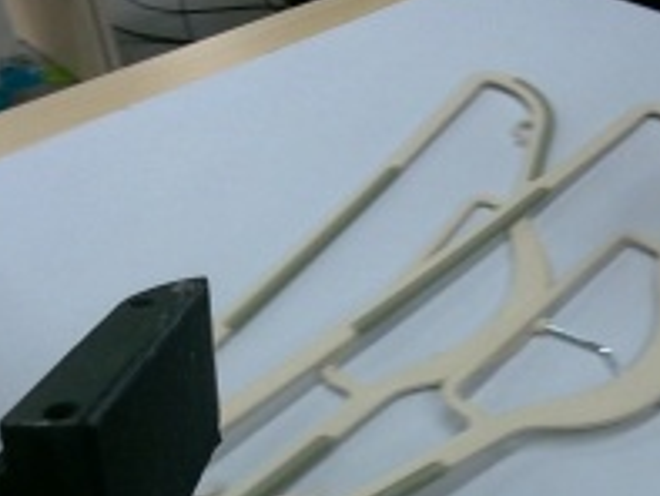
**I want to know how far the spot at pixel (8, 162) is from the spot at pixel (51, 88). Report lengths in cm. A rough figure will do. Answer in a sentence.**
That's roughly 167 centimetres.

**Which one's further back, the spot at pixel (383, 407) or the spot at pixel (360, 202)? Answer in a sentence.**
The spot at pixel (360, 202) is further away.

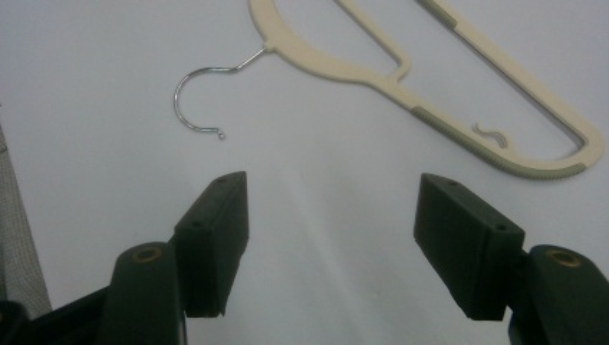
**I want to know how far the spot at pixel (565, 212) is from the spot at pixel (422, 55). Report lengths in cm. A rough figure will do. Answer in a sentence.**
That's roughly 14 centimetres.

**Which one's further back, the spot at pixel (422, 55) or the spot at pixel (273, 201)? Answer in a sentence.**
The spot at pixel (422, 55) is further away.

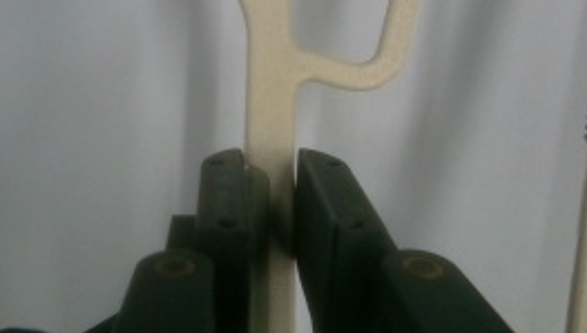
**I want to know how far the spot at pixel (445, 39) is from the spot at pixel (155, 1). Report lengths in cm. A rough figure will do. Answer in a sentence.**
That's roughly 10 centimetres.

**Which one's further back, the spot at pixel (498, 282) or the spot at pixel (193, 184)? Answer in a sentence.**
The spot at pixel (498, 282) is further away.

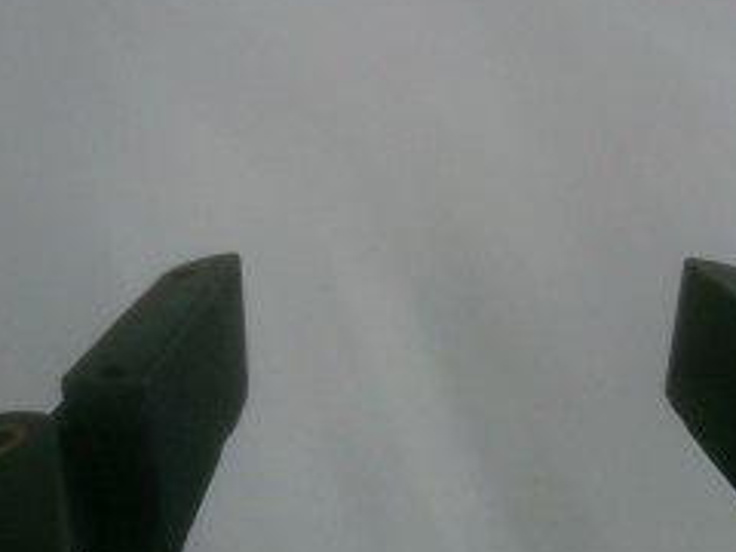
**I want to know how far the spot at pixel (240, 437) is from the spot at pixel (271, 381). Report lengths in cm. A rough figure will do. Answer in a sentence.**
That's roughly 2 centimetres.

